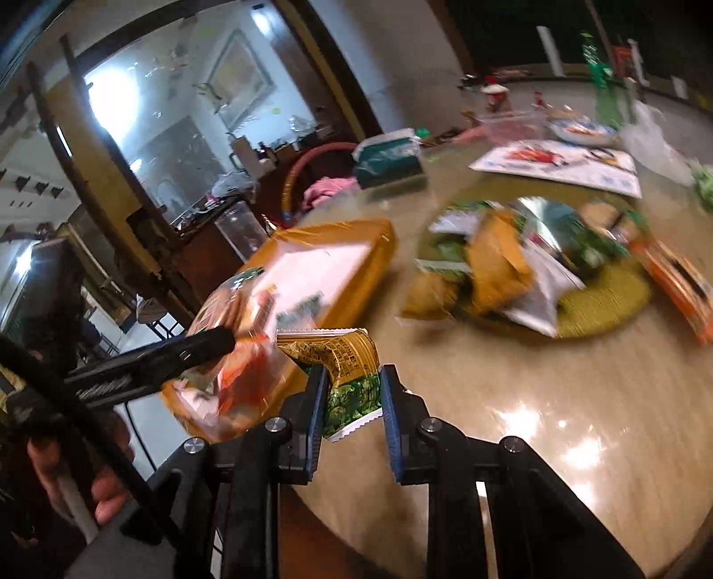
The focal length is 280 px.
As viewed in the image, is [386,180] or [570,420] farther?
[386,180]

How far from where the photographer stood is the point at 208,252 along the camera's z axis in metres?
1.173

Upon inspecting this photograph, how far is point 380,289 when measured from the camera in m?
0.352

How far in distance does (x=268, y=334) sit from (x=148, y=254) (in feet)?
3.891

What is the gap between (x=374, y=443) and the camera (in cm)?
21.1

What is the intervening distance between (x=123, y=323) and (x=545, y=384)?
5.055m

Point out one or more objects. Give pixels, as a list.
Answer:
- green mat (602, 303)
- orange packet (678, 285)

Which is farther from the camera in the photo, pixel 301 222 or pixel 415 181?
pixel 301 222

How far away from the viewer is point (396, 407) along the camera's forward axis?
0.086 m

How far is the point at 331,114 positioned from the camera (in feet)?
4.682

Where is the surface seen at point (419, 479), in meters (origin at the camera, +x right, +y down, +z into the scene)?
(0.018, 0.049, 0.062)

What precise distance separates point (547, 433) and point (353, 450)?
0.161 metres

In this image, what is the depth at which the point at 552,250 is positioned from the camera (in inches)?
8.05

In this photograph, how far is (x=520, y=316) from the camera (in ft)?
0.628

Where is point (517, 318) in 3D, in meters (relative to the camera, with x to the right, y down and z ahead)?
(0.131, 0.013, 0.192)

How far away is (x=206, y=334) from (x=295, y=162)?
1.433 meters

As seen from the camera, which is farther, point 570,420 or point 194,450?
point 570,420

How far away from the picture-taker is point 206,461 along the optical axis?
61mm
